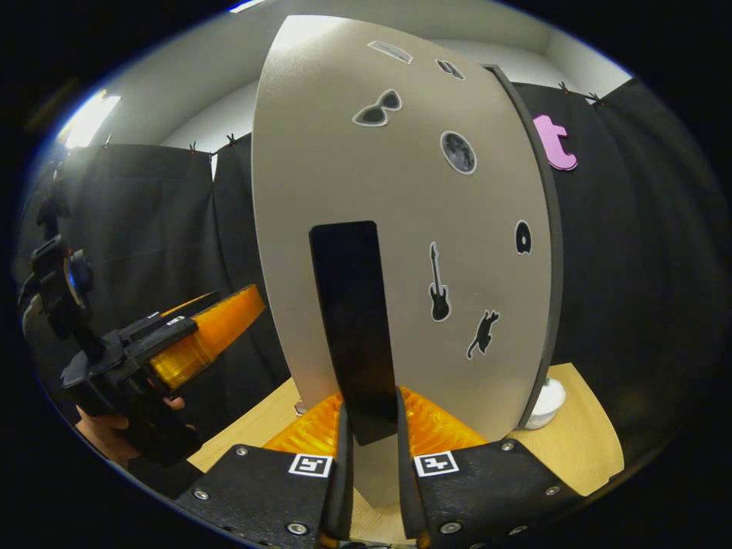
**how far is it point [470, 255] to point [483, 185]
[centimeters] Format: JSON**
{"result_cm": 6.5}

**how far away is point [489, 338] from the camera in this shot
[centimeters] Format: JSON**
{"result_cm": 18.2}

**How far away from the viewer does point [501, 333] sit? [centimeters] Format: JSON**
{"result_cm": 18.9}

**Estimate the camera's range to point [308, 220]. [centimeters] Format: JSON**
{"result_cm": 11.9}

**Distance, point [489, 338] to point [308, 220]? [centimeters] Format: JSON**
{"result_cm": 17.5}

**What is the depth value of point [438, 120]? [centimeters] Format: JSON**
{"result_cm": 14.6}

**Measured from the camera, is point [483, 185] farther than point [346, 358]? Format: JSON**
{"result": true}

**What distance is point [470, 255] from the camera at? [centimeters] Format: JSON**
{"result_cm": 16.5}

